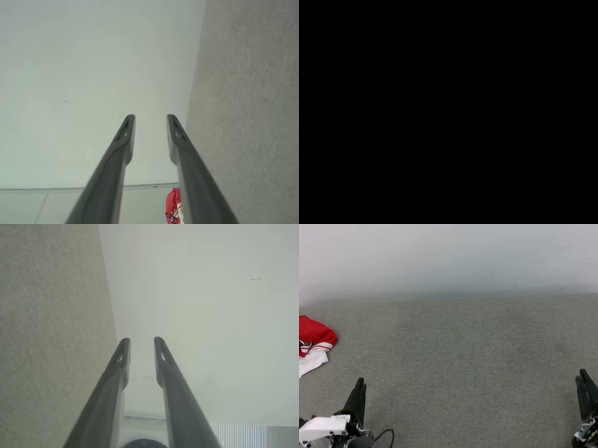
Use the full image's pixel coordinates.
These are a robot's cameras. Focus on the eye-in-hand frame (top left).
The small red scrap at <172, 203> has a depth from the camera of 60.7cm.
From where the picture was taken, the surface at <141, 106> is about 71.4cm away.
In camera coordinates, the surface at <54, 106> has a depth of 69.9cm.
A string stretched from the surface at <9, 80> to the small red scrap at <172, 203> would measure 84.3cm.
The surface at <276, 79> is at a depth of 14.2cm.
